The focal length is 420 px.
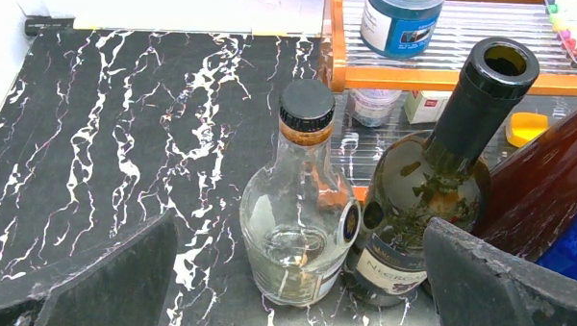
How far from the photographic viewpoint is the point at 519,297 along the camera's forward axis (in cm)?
8.2

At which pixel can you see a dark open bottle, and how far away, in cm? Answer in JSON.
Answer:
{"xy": [442, 183], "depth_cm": 23.5}

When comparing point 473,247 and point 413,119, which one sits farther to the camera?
point 413,119

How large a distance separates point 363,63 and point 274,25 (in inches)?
11.13

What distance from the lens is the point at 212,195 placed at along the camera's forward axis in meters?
0.464

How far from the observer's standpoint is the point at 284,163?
24.4cm

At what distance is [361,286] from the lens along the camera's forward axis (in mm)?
367

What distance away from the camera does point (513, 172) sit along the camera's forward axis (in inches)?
10.24

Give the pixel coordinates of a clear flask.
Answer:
(303, 206)

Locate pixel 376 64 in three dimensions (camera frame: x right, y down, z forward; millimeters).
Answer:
(77, -86, 364)

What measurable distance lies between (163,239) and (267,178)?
13.8 centimetres

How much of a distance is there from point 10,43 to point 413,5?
1.821ft

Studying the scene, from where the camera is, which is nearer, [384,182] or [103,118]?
[384,182]

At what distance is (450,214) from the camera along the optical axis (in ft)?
0.805

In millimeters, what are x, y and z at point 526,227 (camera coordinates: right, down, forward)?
(163, 44, 275)

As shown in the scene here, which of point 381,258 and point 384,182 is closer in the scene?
point 384,182

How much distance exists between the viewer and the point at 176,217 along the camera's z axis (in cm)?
44.9

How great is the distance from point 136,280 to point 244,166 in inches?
14.61

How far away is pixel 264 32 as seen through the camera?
1.998 ft
